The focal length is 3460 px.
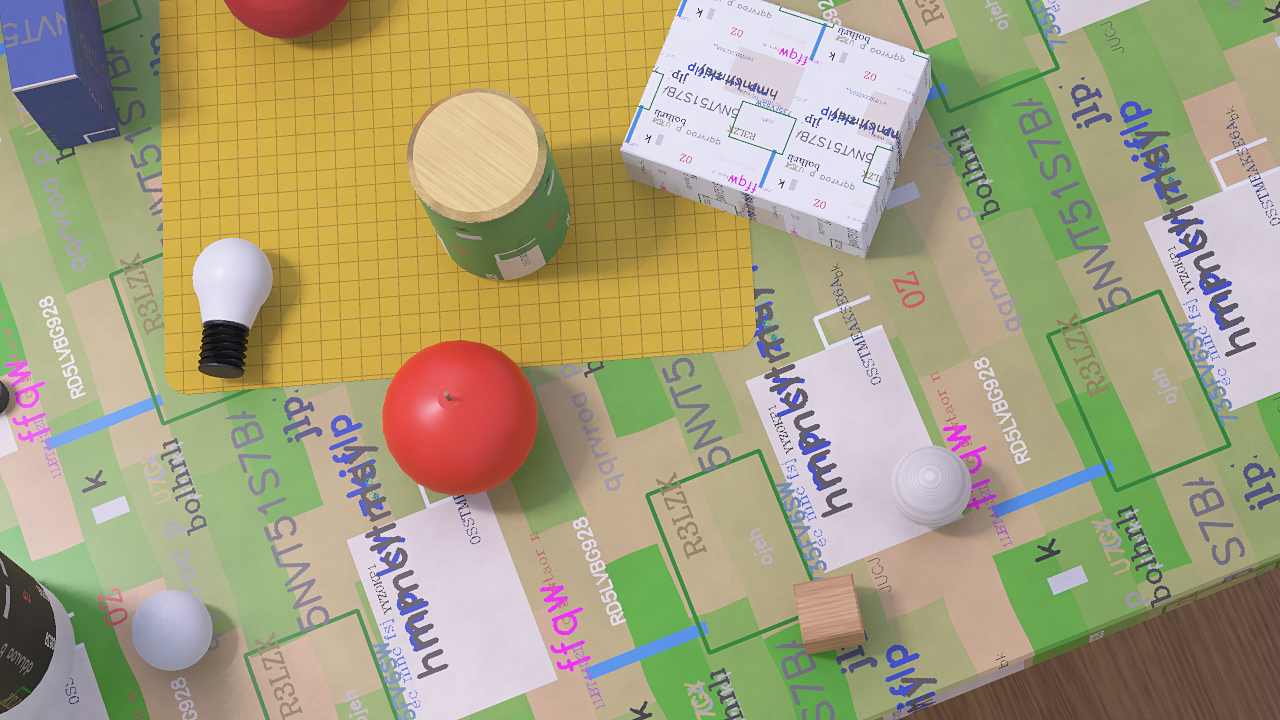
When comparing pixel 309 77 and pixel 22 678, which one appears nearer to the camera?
pixel 22 678

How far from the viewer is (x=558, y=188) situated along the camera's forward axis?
6.060ft

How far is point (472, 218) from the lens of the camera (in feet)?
5.881

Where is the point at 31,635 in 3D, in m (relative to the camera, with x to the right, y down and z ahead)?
(-0.313, 0.142, 1.780)

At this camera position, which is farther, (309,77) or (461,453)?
(309,77)

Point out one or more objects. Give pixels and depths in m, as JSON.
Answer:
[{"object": "box", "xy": [778, 119], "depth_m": 1.854}, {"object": "block", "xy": [829, 614], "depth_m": 1.793}]

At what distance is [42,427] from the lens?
1899mm

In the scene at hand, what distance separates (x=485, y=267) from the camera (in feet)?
6.134

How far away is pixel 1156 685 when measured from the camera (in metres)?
2.452

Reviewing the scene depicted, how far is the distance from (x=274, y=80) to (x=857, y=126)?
1.104 ft

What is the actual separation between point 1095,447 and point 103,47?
1.969 feet

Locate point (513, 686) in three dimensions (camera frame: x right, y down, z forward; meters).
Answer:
(-0.067, 0.173, 1.832)

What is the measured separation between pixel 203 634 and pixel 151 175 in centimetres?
27.4

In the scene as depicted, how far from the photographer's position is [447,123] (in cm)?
180.6

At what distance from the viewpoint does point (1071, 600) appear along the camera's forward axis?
1.815m

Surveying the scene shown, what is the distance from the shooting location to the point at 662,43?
1.924 meters

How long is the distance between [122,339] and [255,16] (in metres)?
0.193
